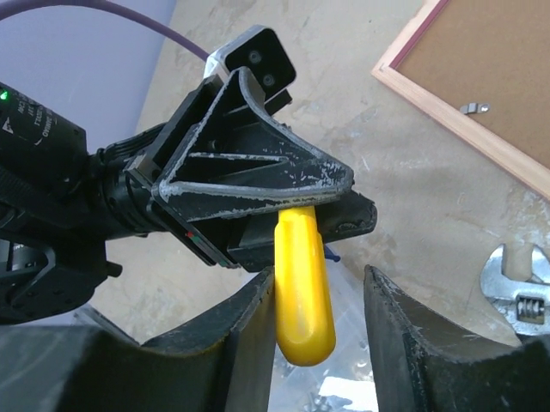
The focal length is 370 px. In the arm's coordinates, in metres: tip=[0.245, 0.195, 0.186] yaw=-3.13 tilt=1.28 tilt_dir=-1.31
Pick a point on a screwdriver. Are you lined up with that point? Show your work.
Screwdriver: at (304, 318)
Going straight down, the gripper lands at: (469, 311)
Gap right in the image: about 0.013 m (measured parallel to the ground, though from here the point appears left of the landing spot)
Gap up in the image: about -0.018 m
Image right, in the arm's axes = (cos(yaw), sin(yaw)) = (cos(-3.13), sin(-3.13)) = (-1.000, -0.012)
Image up, in the arm's axes = (-sin(yaw), cos(yaw)) = (0.012, -1.000)
Move = gap right * image right + gap up * image up = 0.013 * (-1.000, -0.012) + (-0.018) * (0.012, -1.000) = (-0.013, 0.018) m
Goal = tip + move = (0.245, 0.195) + (-0.013, 0.018) = (0.232, 0.213) m
Length of the move = sqrt((-0.013)^2 + 0.018^2) = 0.022 m
Lined up (within 0.02 m)? 0.022 >= 0.02, so no
